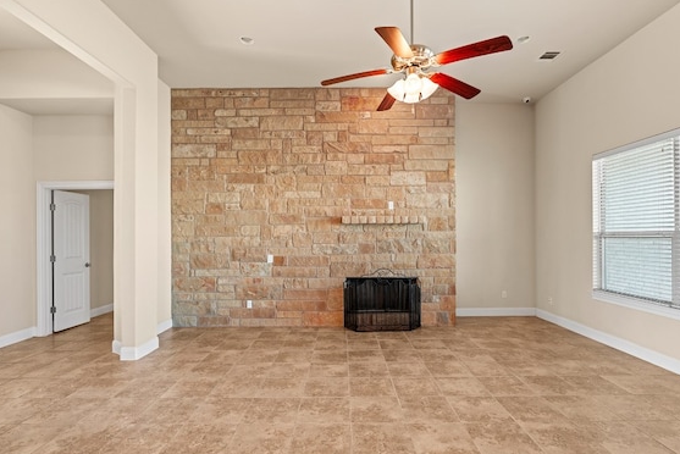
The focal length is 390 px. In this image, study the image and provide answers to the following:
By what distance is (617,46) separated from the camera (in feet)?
14.2

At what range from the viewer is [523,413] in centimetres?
275

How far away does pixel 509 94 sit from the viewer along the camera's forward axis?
5.81 metres

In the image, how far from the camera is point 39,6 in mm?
2883

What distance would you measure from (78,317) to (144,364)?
8.56 ft

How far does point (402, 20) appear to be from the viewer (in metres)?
3.85

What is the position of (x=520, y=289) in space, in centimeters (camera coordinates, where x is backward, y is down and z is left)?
(-616, 99, -284)

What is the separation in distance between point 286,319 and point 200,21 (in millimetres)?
3751

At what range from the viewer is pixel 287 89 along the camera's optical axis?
5671 mm

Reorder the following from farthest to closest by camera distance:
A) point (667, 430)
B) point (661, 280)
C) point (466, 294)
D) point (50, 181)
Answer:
1. point (466, 294)
2. point (50, 181)
3. point (661, 280)
4. point (667, 430)

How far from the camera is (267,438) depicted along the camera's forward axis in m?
2.42

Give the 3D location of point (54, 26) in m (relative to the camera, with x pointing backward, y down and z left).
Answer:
(-3.04, -1.52, 2.16)

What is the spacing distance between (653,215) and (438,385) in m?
2.80

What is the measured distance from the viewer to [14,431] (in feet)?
8.41

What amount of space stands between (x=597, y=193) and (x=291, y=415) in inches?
173

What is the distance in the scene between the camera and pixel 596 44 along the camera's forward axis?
4296mm

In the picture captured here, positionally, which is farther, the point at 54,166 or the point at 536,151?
the point at 536,151

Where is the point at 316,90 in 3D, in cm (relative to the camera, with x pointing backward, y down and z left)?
(-567, -194, 33)

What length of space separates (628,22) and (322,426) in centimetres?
457

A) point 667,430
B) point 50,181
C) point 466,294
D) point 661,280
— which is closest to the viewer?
point 667,430

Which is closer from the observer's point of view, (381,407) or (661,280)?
(381,407)

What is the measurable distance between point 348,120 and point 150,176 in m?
2.71

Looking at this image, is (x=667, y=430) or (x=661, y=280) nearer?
(x=667, y=430)
